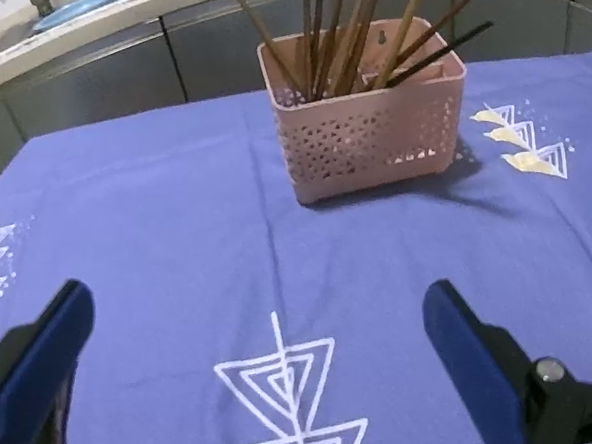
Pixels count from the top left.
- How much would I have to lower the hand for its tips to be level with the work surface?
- roughly 0.148 m
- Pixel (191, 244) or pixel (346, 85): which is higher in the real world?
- pixel (346, 85)
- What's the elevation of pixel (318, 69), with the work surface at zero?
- roughly 0.094 m
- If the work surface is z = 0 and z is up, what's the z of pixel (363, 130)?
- roughly 0.069 m
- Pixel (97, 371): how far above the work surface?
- roughly 0.000 m
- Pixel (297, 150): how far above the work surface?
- roughly 0.061 m
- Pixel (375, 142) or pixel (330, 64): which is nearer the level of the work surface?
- pixel (375, 142)
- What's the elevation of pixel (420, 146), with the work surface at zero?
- roughly 0.038 m
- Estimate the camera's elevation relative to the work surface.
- roughly 0.259 m
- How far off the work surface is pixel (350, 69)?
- roughly 0.097 m
